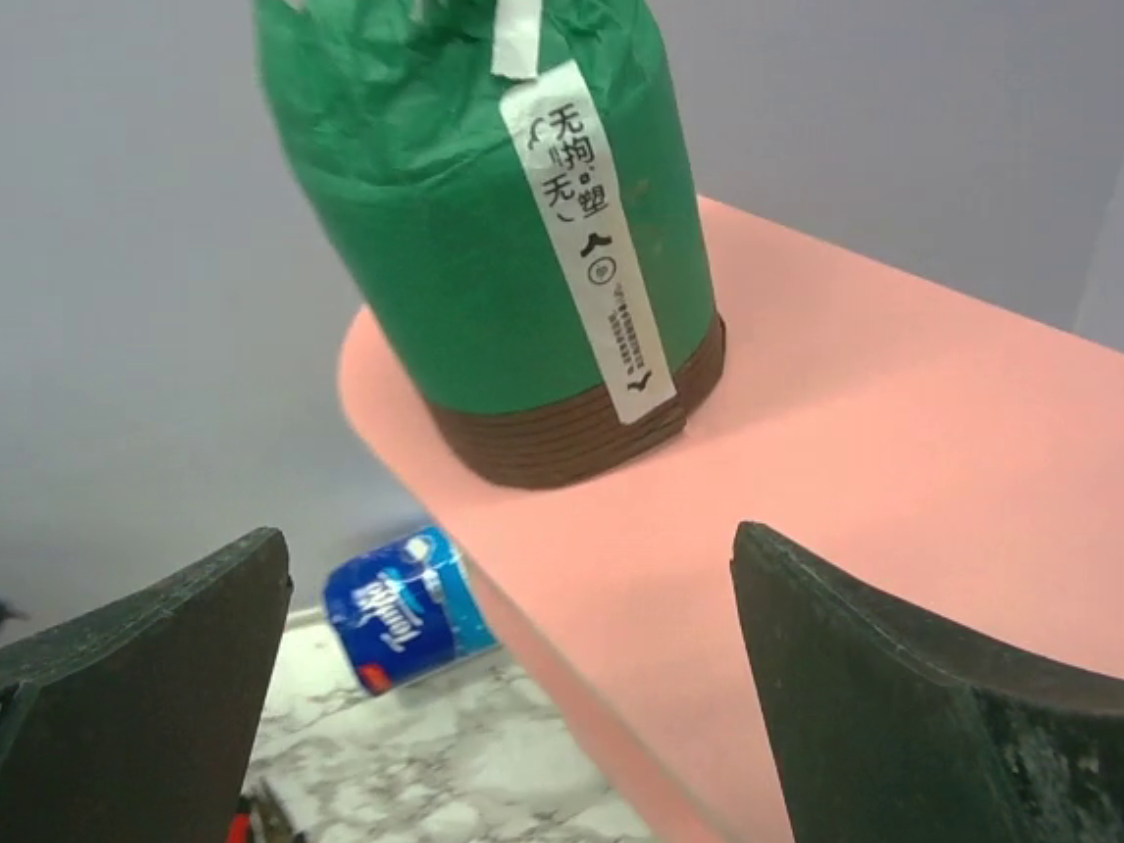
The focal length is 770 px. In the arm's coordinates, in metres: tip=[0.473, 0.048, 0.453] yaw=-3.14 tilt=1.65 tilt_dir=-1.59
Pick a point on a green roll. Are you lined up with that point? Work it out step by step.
Green roll: pixel (383, 85)
Spot straight below the gripper: (595, 706)
Gap right in the picture ≈ -0.011 m
Gap up in the picture ≈ 0.086 m
Picture right, in the arm's axes = (cos(yaw), sin(yaw)) = (cos(-3.14), sin(-3.14)) = (-1.000, -0.002)
Picture up, in the arm's axes = (-sin(yaw), cos(yaw)) = (0.002, -1.000)
Move = gap right × picture right + gap up × picture up = -0.011 × (-1.000, -0.002) + 0.086 × (0.002, -1.000) = (0.011, -0.086) m
New position = tip + move = (0.473, 0.048) + (0.011, -0.086) = (0.484, -0.038) m
Distance to move = √(0.011² + (-0.086)²) = 0.087 m
Lined up (within 0.02 m)? 0.087 ≥ 0.02, so no
